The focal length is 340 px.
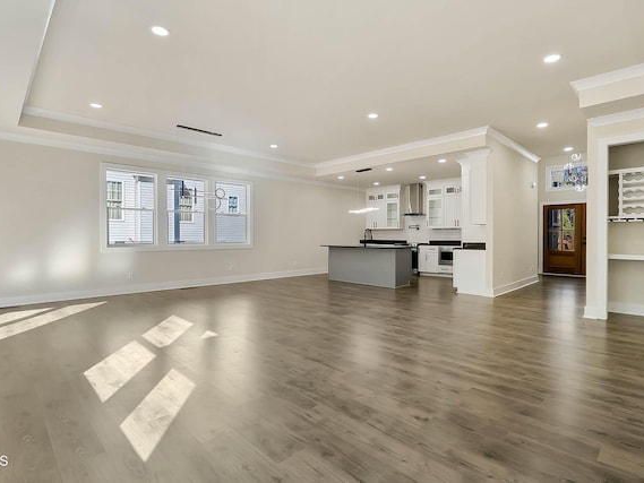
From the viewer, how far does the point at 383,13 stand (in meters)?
2.93

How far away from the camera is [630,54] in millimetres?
3530

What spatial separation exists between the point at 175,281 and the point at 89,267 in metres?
1.61

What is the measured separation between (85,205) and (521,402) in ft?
23.8

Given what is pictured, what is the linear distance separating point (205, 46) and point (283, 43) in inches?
31.5

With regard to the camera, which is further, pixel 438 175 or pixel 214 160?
pixel 438 175

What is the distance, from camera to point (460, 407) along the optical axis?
87.7 inches

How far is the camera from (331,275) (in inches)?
343

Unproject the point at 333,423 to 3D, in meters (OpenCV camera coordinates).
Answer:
(0.07, 1.10, 2.07)

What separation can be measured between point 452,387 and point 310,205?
8.08m

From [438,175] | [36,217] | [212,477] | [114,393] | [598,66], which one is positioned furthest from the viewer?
[438,175]

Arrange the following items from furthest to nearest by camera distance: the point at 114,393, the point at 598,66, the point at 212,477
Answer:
the point at 598,66
the point at 114,393
the point at 212,477

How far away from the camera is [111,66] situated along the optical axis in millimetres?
3973

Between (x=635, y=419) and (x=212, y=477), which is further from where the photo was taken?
(x=635, y=419)

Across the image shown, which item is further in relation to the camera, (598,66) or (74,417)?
(598,66)

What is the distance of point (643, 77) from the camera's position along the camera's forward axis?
12.6 feet

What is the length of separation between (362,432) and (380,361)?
1.16 meters

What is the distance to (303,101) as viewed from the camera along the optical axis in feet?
16.2

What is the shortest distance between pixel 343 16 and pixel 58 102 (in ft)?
14.7

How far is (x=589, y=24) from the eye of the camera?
3032mm

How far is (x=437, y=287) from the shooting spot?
740cm

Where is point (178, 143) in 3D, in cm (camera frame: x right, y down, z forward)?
(-287, -197, 697)

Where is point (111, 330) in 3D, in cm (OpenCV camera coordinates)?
(-252, 107, 421)
